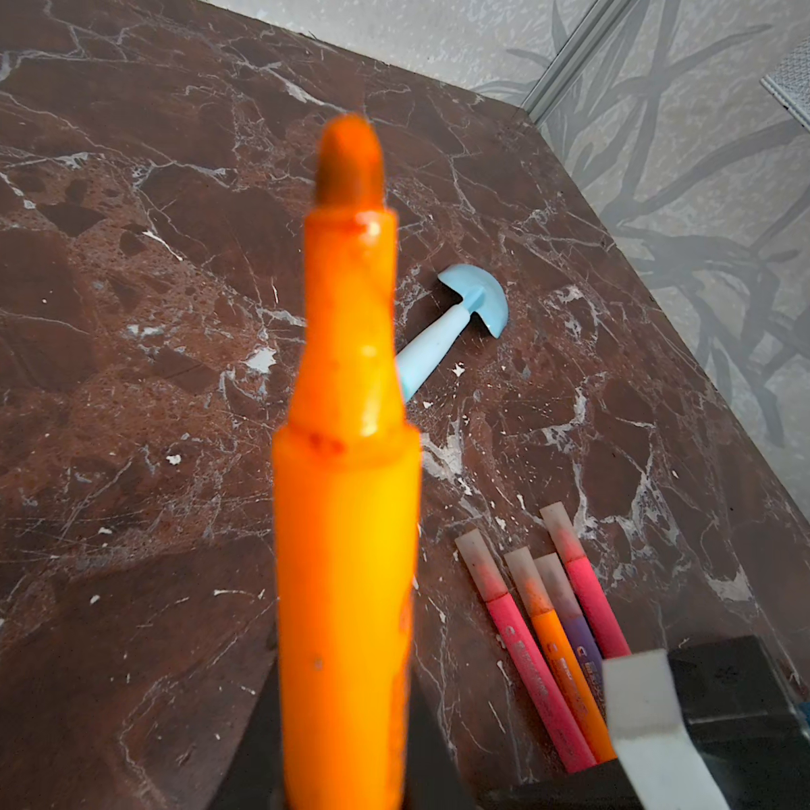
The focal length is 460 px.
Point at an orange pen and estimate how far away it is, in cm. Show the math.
Location: (345, 448)
Endpoints: (273, 464), (420, 461)
Apparent size = sqrt((420 - 273)^2 + (464 - 461)^2) = 147 px
Real size ≈ 1.8 cm
Depth = focal length * real size / apparent size = 460 * 1.8 / 147 = 5.6 cm
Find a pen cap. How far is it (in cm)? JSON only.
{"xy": [476, 555], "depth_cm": 26.5}
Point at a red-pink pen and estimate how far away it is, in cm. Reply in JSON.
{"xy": [525, 653], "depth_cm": 24.7}
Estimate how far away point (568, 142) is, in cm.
72.4
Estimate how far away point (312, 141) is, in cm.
40.3
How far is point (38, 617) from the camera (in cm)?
17.4
